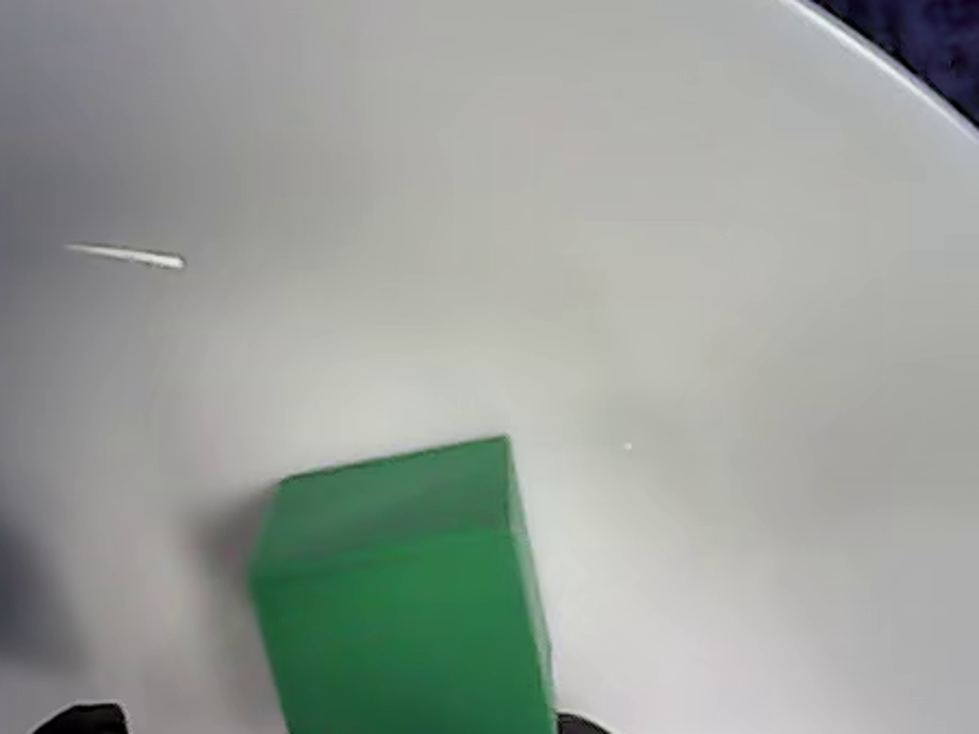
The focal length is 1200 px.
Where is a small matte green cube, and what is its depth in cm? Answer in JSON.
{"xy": [393, 572], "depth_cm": 8.2}
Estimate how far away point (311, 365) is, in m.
0.10
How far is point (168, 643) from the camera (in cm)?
10.5
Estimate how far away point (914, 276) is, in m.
0.09
